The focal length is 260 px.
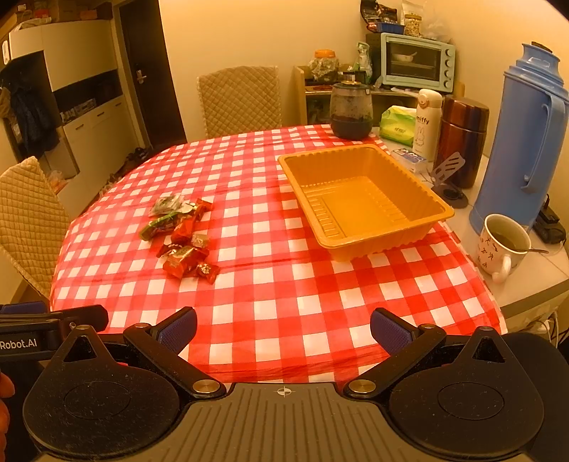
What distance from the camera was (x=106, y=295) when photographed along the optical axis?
1.185 feet

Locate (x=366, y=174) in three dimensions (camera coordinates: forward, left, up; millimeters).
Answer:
(538, -177, 153)

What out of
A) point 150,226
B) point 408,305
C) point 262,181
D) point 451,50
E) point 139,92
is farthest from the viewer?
point 139,92

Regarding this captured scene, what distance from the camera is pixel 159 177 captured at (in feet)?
2.130

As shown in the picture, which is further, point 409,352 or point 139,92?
point 139,92

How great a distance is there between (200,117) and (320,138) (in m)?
1.100

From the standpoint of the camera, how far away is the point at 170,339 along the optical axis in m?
0.095

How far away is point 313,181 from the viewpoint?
528 mm

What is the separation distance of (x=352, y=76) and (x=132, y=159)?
263.2 cm

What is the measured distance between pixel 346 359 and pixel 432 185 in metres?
0.437

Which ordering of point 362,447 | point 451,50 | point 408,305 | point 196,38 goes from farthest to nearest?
point 196,38
point 451,50
point 408,305
point 362,447

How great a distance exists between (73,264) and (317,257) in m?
0.490

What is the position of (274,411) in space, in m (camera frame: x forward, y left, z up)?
(0.049, 0.002, -0.036)

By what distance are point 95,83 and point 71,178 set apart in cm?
121.6

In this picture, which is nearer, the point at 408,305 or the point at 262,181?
the point at 408,305

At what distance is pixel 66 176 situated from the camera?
5.830 feet

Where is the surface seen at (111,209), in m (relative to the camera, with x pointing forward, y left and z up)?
(0.554, 0.425, 0.090)

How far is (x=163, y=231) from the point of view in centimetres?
46.9

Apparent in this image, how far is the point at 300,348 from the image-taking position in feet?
0.935

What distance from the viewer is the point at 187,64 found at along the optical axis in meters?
1.242

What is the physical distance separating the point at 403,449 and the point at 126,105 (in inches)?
140.40

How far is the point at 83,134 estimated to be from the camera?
1.817 meters

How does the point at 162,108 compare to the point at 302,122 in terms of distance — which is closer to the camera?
the point at 302,122
